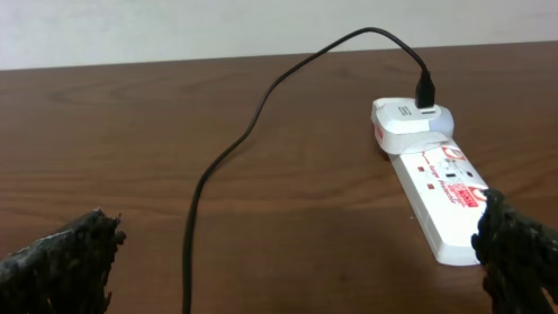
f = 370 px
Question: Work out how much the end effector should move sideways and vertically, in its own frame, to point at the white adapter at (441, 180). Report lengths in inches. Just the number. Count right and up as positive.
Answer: 5.2, -4.5

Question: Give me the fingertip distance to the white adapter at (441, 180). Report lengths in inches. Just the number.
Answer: 10.0

